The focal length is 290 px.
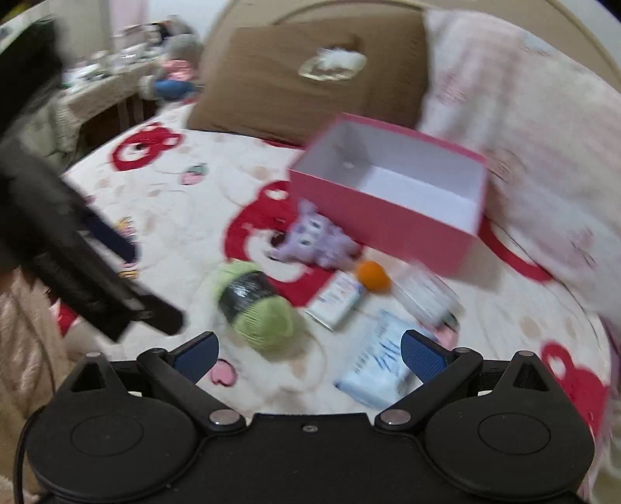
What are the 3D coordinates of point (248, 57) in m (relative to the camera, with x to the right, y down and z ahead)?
(-0.165, -0.581, 0.627)

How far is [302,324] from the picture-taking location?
14.93 inches

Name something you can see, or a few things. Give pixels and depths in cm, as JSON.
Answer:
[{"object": "empty pink box", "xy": [382, 221], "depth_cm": 39.2}, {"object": "small white packet", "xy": [338, 298], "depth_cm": 38.3}, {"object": "brown pillow", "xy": [311, 85], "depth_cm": 54.5}, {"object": "orange sponge", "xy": [373, 275], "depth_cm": 39.5}, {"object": "pink checked pillow", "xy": [524, 128], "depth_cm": 34.4}, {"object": "purple plush", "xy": [318, 240], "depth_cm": 42.5}]

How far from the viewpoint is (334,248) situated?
419 mm

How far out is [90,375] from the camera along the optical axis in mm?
68

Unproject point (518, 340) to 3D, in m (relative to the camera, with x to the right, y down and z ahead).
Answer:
(0.307, 0.105, 0.333)

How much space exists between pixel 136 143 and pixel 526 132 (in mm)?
963

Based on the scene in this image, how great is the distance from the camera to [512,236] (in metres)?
0.436

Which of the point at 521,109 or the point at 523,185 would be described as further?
the point at 523,185

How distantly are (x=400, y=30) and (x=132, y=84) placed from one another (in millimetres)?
1224

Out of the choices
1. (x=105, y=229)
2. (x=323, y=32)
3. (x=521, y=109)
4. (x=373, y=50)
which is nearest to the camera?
(x=105, y=229)

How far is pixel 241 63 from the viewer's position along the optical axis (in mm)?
636

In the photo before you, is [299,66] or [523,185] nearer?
[523,185]

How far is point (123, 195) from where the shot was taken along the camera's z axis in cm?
56.3

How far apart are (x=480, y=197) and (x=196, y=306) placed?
0.450 metres

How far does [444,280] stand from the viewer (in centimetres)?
40.6

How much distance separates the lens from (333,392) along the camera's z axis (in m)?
0.322
